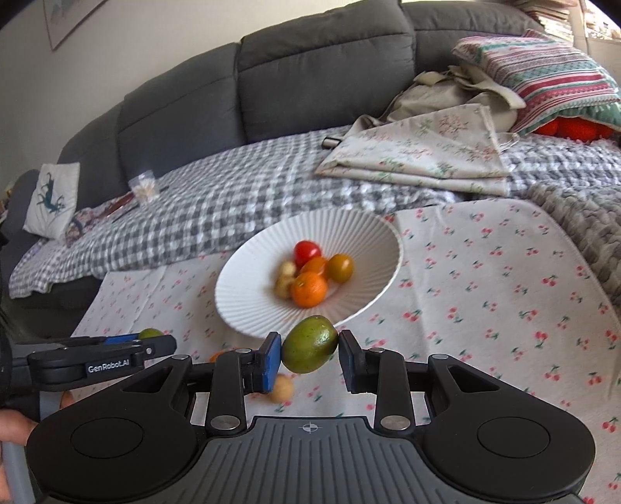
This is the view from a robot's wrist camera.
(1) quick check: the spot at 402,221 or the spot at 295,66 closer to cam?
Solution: the spot at 402,221
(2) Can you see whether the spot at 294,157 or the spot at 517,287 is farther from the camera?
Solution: the spot at 294,157
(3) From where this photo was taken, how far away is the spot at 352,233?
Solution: 37.2 cm
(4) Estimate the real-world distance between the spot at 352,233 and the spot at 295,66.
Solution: 70.9 cm
